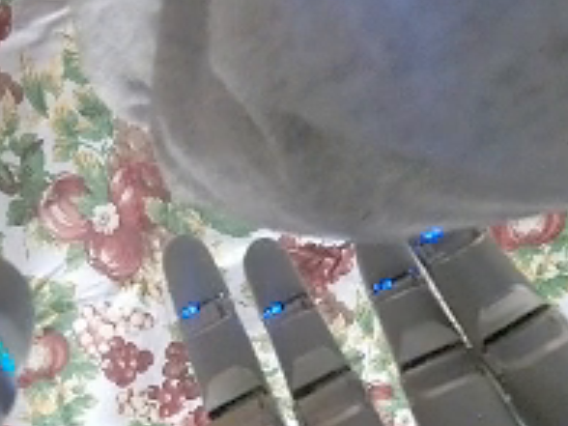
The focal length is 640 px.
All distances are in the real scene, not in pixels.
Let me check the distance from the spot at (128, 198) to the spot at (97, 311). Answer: 12.7cm
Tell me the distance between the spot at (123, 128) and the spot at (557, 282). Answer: 49.8cm
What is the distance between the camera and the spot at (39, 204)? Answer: 68.1cm
